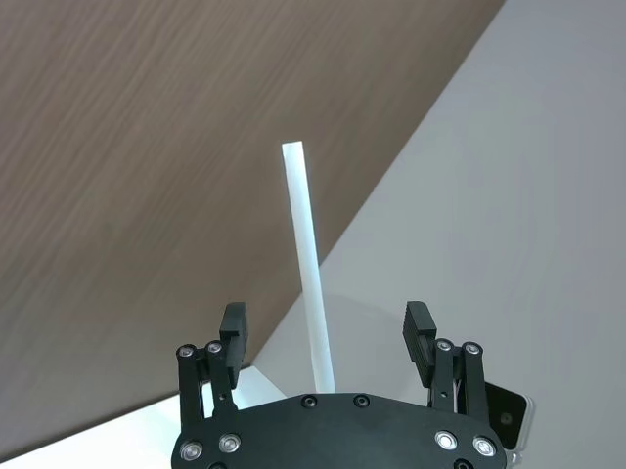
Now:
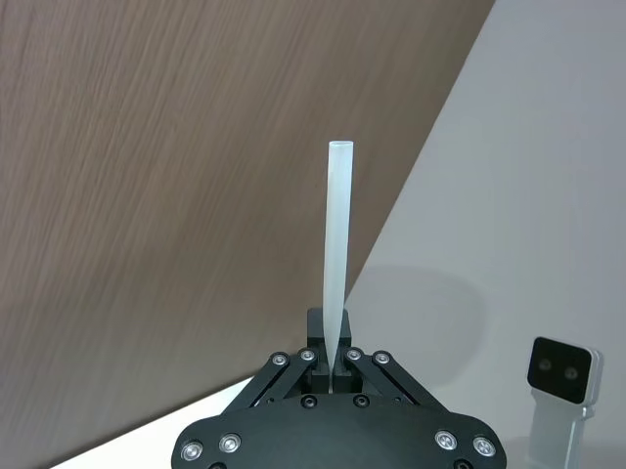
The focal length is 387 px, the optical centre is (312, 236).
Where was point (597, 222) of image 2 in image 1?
[524, 281]
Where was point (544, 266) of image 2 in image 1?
[474, 316]
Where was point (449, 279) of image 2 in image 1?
[385, 317]
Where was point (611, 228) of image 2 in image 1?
[536, 289]
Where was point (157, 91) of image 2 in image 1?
[138, 67]
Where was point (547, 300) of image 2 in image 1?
hidden
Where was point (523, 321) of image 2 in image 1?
hidden
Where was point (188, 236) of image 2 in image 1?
[134, 237]
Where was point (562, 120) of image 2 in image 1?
[507, 183]
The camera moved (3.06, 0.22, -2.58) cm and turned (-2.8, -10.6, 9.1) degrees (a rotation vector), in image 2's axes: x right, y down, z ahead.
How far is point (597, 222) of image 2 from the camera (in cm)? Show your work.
Match in image 1: (524, 281)
Lens distortion: small
Corrected for the turn = (524, 281) rotated by (2.8, 10.6, -9.1) degrees = (632, 222)
Disparity in x = 632 - 597 = 35 px
Pixels from centre = 632 - 312 = 320 px
Depth = (focal length * move right - pixels from centre * move ahead) / disparity = (387 * 3.06 - 320 * (-2.58)) / 35 = (1184.22 - (-825.6)) / 35 = 2009.82 / 35 = 57.4 cm
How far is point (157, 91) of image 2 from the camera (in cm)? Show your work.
Match in image 1: (138, 67)
Lens distortion: small
Corrected for the turn = (138, 67) rotated by (2.8, 10.6, -9.1) degrees = (191, 80)
Disparity in x = 191 - 157 = 34 px
Pixels from centre = 191 - 312 = -121 px
Depth = (focal length * move right - pixels from centre * move ahead) / disparity = (387 * 3.06 - (-121) * (-2.58)) / 34 = (1184.22 - 312.18) / 34 = 872.04 / 34 = 25.6 cm
